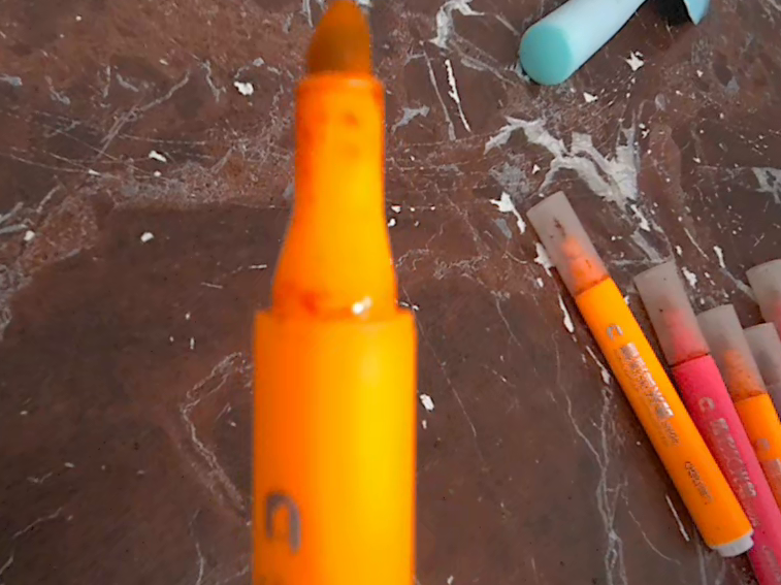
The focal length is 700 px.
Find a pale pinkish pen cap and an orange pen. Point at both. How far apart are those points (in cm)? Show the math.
Pale pinkish pen cap: pixel (773, 288), depth ≈ 31.1 cm
Orange pen: pixel (332, 335), depth ≈ 5.7 cm
Gap in the image plane ≈ 19.7 cm
Depth gap = 31.1 - 5.7 = 25.4 cm
Total distance = √(gap in the image plane² + depth gap²) = √(19.7² + 25.4²) = 32.1 cm
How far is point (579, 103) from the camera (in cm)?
31.5
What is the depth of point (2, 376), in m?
0.169
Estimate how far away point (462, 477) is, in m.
0.215
